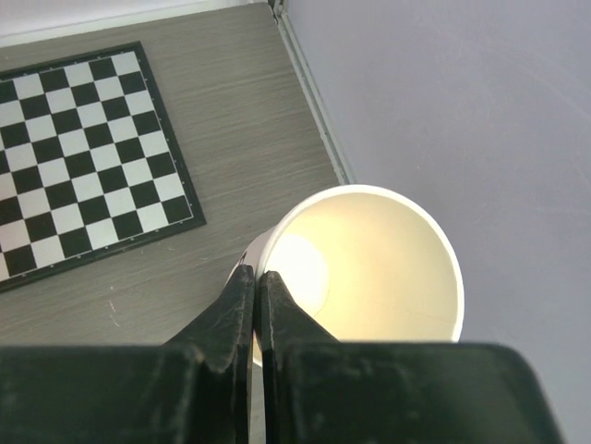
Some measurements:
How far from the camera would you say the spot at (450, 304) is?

16.3 cm

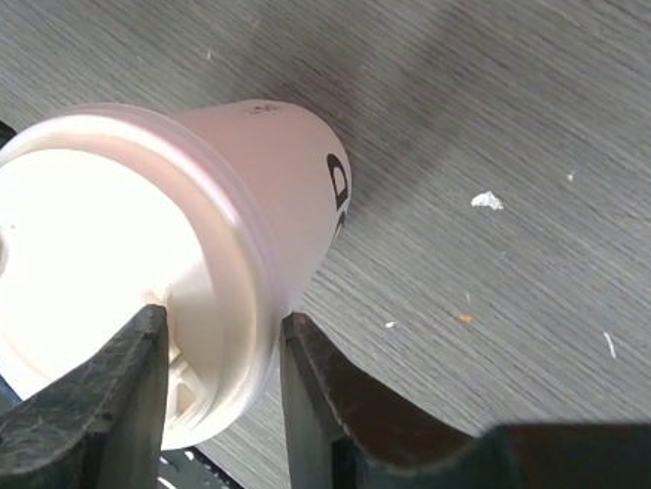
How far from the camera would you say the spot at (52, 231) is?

14.4 cm

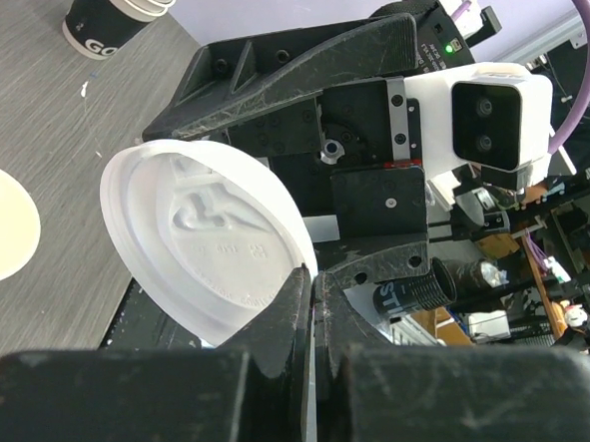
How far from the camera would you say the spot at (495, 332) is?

342.3 cm

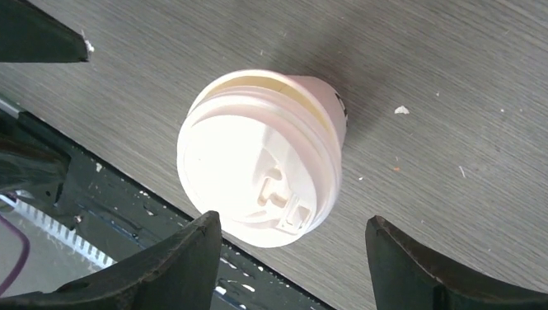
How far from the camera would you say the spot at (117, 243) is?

39.9 cm

